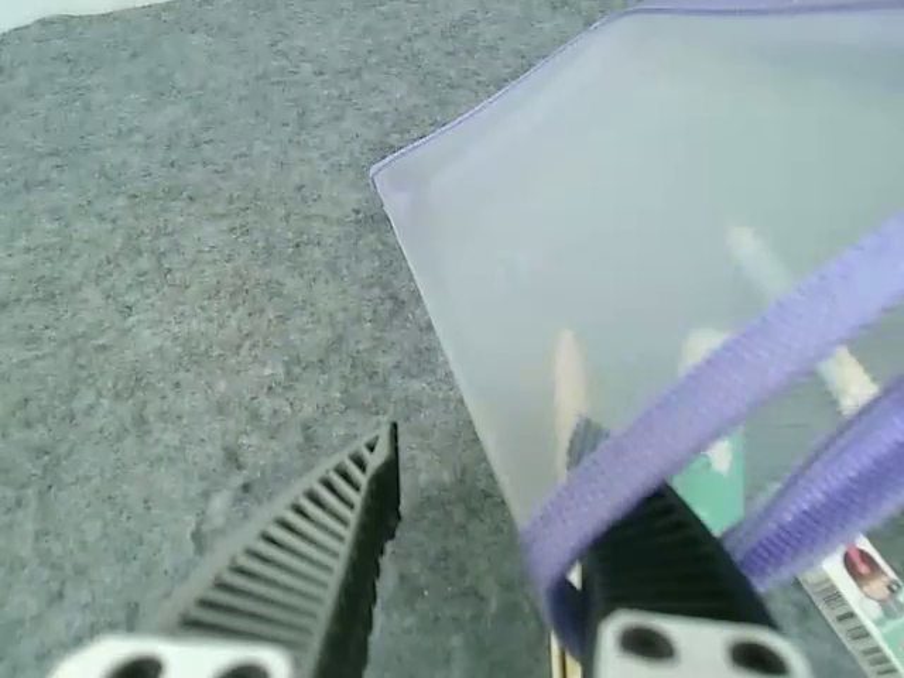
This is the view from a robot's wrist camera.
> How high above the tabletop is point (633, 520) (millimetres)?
95 mm
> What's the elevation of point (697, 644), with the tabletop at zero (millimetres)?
115 mm
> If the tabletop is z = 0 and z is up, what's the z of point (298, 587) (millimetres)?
105 mm
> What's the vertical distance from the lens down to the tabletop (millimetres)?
194 mm
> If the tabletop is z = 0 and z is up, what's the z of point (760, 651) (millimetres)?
115 mm
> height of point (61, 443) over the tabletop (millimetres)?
0 mm
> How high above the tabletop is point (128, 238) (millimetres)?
0 mm
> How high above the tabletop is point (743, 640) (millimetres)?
114 mm
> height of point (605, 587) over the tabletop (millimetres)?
105 mm
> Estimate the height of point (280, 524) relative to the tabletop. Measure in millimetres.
97 mm
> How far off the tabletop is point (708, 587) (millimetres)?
106 mm
